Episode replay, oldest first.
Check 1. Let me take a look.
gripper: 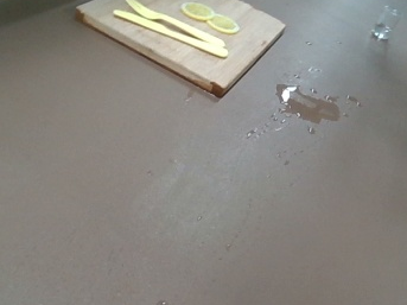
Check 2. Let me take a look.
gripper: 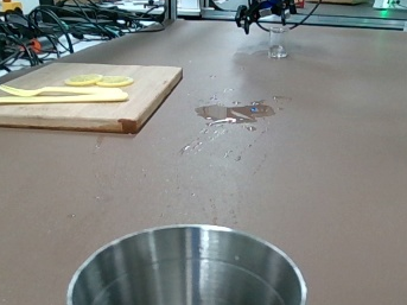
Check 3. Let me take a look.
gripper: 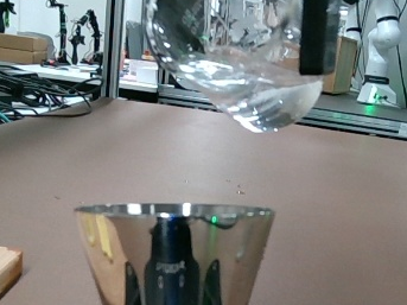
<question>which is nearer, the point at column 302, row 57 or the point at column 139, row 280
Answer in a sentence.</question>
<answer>In this photo, of the point at column 302, row 57 and the point at column 139, row 280, the one closer to the camera is the point at column 139, row 280.</answer>
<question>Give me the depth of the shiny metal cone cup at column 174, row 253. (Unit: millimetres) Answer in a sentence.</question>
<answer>From the lens, the shiny metal cone cup at column 174, row 253 is about 96 millimetres away.</answer>
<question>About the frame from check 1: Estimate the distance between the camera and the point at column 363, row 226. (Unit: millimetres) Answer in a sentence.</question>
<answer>The camera is separated from the point at column 363, row 226 by 535 millimetres.</answer>
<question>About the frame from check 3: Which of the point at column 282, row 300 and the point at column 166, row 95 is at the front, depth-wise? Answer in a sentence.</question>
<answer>From the camera's viewpoint, the closer of the point at column 282, row 300 and the point at column 166, row 95 is the point at column 282, row 300.</answer>
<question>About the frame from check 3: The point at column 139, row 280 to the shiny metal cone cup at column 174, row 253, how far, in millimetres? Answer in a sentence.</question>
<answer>A straight line from the point at column 139, row 280 to the shiny metal cone cup at column 174, row 253 would be 10 millimetres long.</answer>
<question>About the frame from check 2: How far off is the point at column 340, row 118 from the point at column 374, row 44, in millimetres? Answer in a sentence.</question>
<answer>In the real scene, the point at column 374, row 44 and the point at column 340, row 118 are separated by 815 millimetres, point to point.</answer>
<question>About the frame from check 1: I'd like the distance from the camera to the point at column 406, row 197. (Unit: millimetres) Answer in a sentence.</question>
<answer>The depth of the point at column 406, row 197 is 613 millimetres.</answer>
